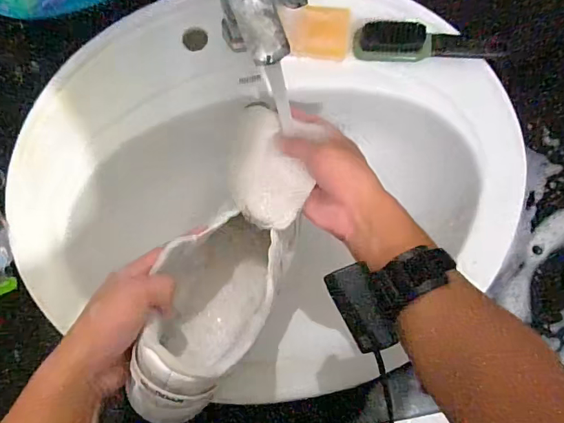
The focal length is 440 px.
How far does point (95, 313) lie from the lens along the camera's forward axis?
32.1 centimetres

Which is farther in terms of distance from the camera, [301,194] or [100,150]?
[100,150]

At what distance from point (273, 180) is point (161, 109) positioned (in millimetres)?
163

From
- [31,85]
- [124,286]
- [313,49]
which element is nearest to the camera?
[124,286]

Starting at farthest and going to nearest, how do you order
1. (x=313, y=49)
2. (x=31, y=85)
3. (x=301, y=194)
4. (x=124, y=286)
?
(x=31, y=85)
(x=313, y=49)
(x=301, y=194)
(x=124, y=286)

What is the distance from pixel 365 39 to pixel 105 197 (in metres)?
0.33

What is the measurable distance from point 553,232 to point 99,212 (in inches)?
19.85

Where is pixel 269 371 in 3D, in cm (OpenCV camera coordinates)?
(-1.4, 17.1, 46.8)

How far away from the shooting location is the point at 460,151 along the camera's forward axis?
19.41 inches

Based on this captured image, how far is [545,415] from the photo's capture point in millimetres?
290

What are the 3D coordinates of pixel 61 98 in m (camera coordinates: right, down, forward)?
(-0.231, -0.118, 0.464)

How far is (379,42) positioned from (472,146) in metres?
0.15

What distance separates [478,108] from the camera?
483 millimetres

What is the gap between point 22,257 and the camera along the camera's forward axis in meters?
0.45

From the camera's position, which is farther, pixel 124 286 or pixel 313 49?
pixel 313 49

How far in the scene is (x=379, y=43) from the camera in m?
0.48

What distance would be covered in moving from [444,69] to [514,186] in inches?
5.93

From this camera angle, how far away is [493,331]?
327mm

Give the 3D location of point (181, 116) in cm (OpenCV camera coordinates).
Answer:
(-11.4, -10.7, 50.0)

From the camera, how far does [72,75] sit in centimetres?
46.4

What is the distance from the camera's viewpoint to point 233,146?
0.45 metres

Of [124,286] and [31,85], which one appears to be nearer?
[124,286]

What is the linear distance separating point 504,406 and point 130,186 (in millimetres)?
412
